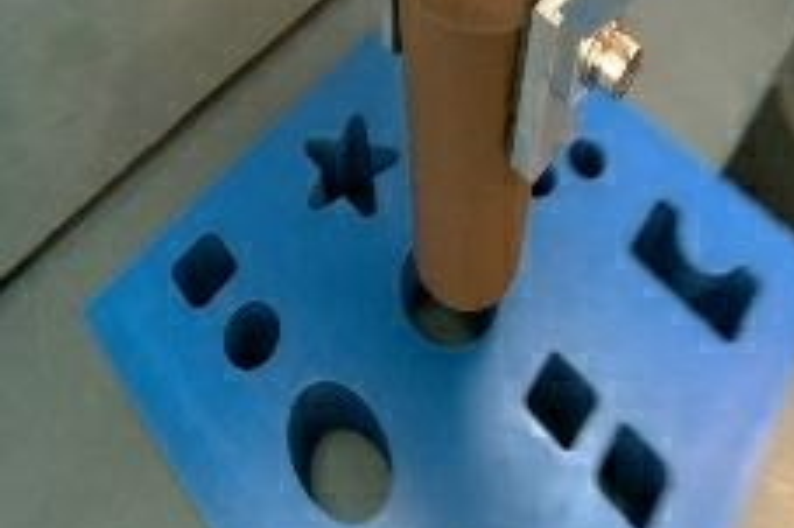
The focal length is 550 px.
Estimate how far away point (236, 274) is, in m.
0.234
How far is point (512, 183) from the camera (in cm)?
15.5
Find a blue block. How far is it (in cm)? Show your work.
Pixel: (589, 459)
Opposite edges: (147, 247), (746, 484)
Span in pixels = sqrt((746 - 147)^2 + (484 - 247)^2) = 644 px
True span ≈ 25.2 cm
Depth = focal length * true span / span in pixels = 550 * 25.2 / 644 = 21.5 cm
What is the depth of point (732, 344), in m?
0.224
